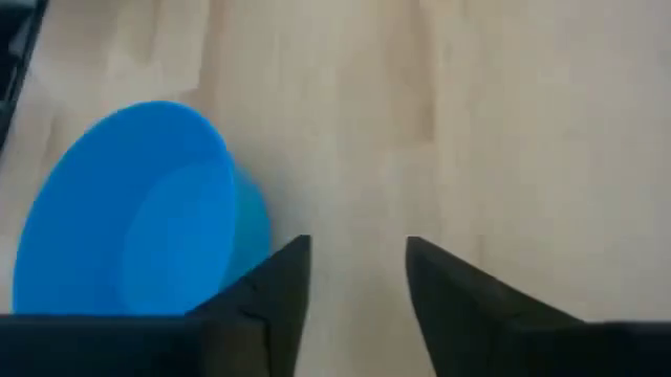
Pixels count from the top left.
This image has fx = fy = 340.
the light blue bowl at (132, 209) camera depth (cm) ... 18.7
the surface at (290, 214) distance from viewpoint (cm) ... 17.0
depth reading for the surface at (301, 88) (cm) ... 19.1
estimated 3D distance, the light blue bowl at (132, 209) to the surface at (414, 40) (cm) ... 17.7
